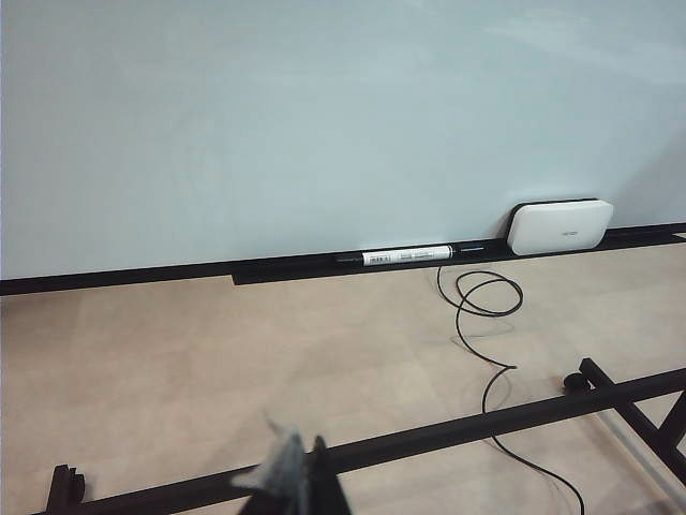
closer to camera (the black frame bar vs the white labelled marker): the white labelled marker
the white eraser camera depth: 56 cm
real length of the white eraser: 13 cm
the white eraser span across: 6 cm
